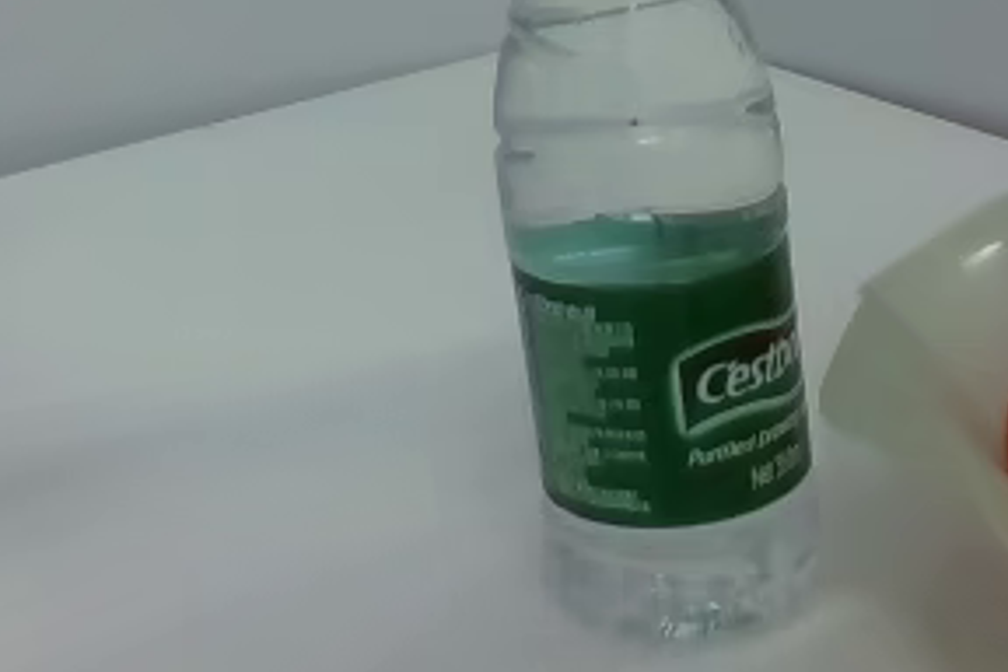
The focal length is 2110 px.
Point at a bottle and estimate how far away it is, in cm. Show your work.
Pixel: (659, 246)
Opposite edges: (507, 226), (785, 192)
Size in pixels = √((785 − 507)² + (226 − 192)²) = 280 px
Physical size ≈ 5.7 cm
Depth = focal length × physical size / size in pixels = 2110 × 5.7 / 280 = 43.0 cm
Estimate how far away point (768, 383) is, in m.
0.433
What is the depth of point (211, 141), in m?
0.865
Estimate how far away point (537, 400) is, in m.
0.452
